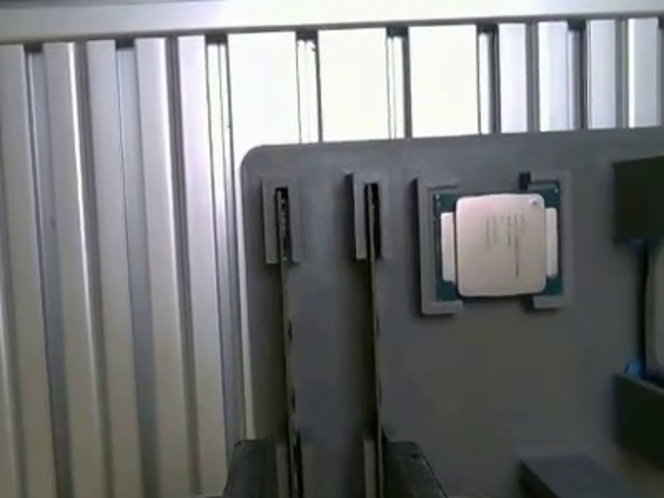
What is the distance between the ram located at (373,347) and the grey plastic holder block located at (491,398), measured point to point? Round it. Tell me briefly. Straight line: 2 inches.
What's the range from the camera to the square silver processor chip located at (501,239)? Round it. Tell me briefly. I'd say 11 inches.
What's the range from the camera to the ram located at (373,347)? Round it. Tell me briefly. Somewhere near 11 inches.
What is the depth value of the point at (10,420)? Round it. Tell me briefly. The depth is 11 inches.
From the point at (375,235), how far is the square silver processor chip located at (501,239)? Round it. Tell me briefly. The distance is about 2 inches.
Give the 3D distance separating the point at (220,360) and the point at (563,318). Round it. Tell me briefly. It's about 6 inches.
